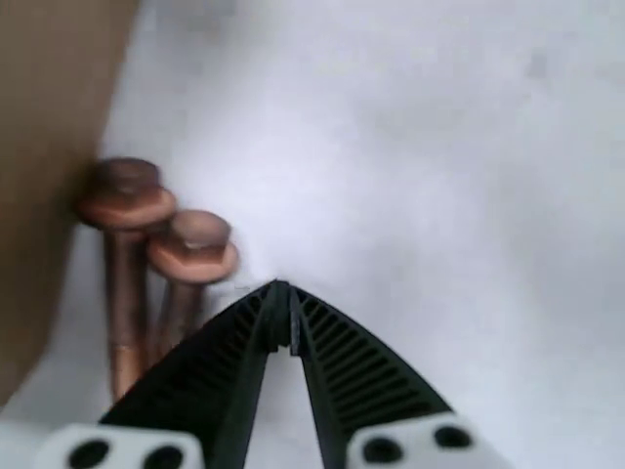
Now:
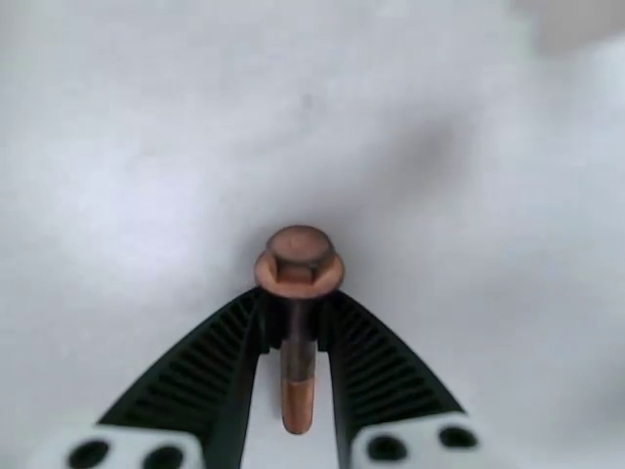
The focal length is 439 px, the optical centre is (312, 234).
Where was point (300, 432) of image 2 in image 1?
hidden
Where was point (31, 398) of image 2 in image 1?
hidden
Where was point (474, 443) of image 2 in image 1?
on the gripper
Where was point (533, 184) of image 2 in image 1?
out of view
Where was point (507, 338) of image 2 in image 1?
out of view
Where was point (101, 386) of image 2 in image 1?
hidden
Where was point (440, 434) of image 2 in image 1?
on the gripper
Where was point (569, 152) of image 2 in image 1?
out of view
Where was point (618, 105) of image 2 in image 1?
out of view
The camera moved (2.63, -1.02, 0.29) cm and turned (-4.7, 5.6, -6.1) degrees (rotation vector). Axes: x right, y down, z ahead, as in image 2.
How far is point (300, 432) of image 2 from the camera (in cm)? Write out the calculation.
Match in image 1: hidden, so can't triangulate
Depth ≈ 16.3 cm
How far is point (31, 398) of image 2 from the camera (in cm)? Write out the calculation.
Match in image 1: hidden, so can't triangulate
Depth ≈ 15.5 cm
